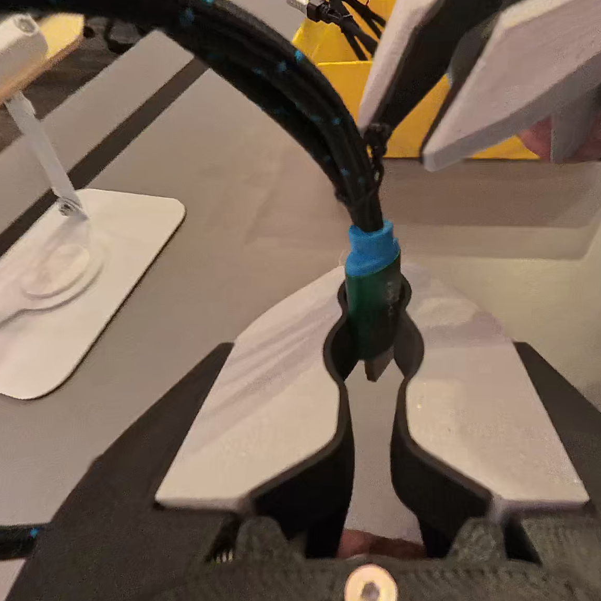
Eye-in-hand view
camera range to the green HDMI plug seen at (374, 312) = 10 centimeters
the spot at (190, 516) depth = 6 centimeters
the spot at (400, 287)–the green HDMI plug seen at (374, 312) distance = 1 centimeter
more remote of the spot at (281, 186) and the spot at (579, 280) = the spot at (281, 186)
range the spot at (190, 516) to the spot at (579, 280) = 32 centimeters
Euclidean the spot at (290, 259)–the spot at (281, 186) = 10 centimeters
